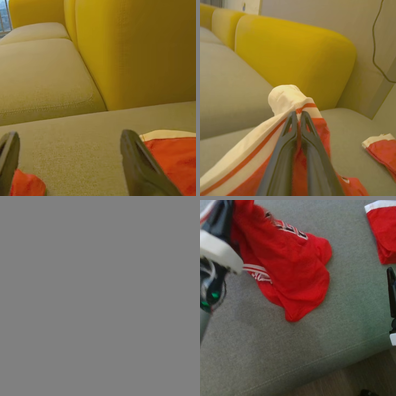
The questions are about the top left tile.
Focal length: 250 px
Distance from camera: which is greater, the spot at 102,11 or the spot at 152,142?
spot at 102,11
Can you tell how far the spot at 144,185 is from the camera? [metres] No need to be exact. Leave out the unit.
0.08
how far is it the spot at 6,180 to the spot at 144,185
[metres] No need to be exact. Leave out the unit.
0.04
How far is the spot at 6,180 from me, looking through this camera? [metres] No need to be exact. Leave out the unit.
0.08
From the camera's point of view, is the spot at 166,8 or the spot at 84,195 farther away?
spot at 166,8
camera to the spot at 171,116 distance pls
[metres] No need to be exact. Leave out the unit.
0.48
